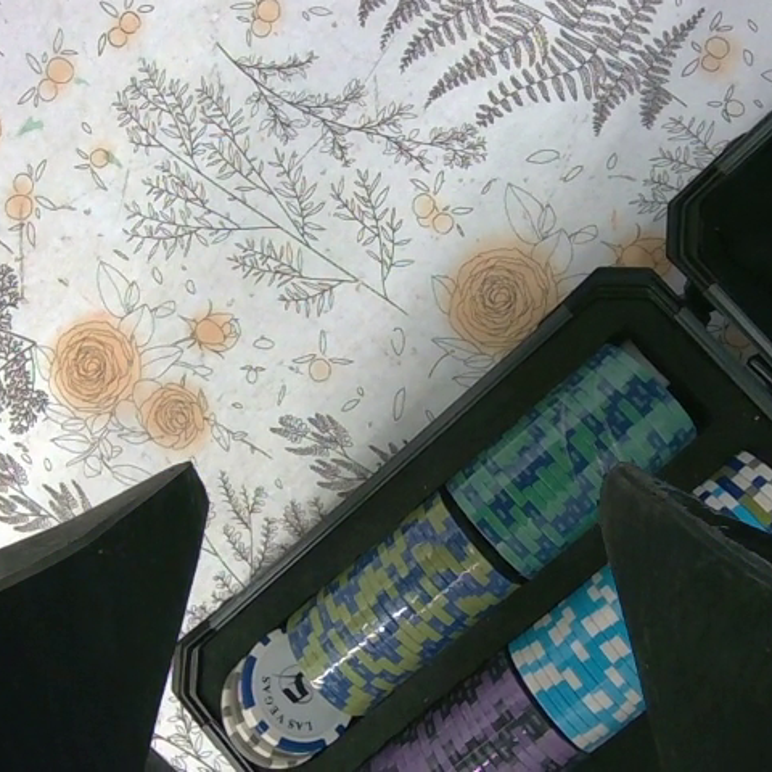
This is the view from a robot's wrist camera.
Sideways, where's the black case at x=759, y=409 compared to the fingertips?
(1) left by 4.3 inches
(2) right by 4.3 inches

2

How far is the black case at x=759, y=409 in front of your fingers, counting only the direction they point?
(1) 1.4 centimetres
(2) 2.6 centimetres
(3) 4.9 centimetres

3

